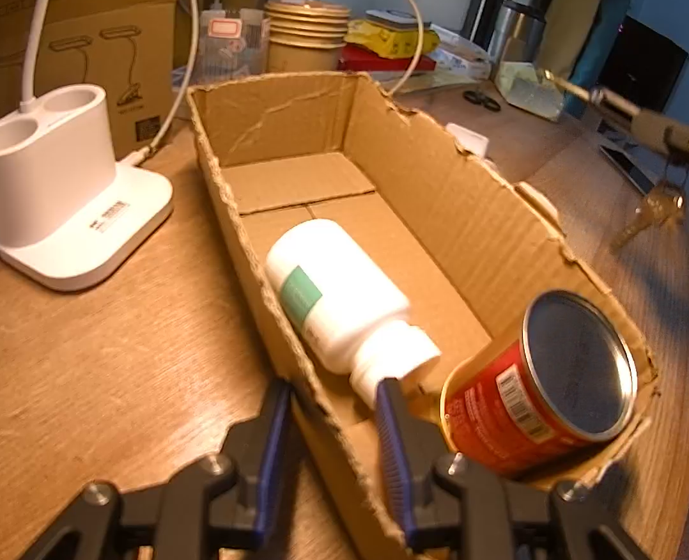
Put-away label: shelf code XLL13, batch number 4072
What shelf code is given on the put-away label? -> The shelf code is XLL13.
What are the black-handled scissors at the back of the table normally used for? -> Cutting things such as paper
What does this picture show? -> A gripper is at the edge of an open cardboard box holding a white bottle and a red can, on a wooden surface with various items behind it.
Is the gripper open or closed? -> The gripper is open, with its two fingers apart on either side of the box's edge.
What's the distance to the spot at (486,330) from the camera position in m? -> about 0.199 metres
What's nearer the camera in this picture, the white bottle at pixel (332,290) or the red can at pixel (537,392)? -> the red can
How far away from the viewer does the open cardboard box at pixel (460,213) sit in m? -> about 0.204 metres
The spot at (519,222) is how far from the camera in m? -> about 0.172 metres
